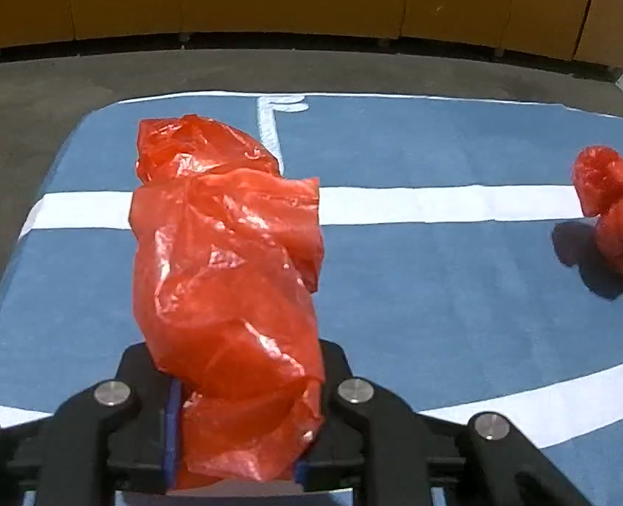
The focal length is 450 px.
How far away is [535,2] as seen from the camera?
4.404 feet

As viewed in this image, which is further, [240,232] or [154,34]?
[154,34]

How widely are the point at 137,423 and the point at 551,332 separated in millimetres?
198

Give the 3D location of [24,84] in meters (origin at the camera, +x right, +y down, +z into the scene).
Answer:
(-0.945, -0.551, 1.205)

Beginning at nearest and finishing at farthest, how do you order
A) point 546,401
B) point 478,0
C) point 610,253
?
point 546,401 < point 610,253 < point 478,0

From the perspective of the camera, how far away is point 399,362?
18.7 cm

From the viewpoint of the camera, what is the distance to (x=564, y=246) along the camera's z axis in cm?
24.0

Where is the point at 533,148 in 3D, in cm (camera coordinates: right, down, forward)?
(16.9, -7.1, 30.2)

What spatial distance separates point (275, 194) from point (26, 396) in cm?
13.7

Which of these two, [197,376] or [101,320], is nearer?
[197,376]

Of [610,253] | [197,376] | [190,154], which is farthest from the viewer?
[610,253]

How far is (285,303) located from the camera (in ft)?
0.29

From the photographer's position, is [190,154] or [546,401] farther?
[546,401]

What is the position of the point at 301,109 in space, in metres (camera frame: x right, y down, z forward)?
(-0.005, -0.099, 0.302)

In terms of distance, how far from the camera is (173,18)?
1282 mm

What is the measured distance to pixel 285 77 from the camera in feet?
4.30

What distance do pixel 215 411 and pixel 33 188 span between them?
3.498 ft

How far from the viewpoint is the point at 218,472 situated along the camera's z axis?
7.7 centimetres

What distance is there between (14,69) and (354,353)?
5.457ft

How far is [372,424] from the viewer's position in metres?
0.07

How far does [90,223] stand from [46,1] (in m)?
1.43

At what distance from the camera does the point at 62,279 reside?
0.19 meters

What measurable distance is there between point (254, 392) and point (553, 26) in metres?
1.88
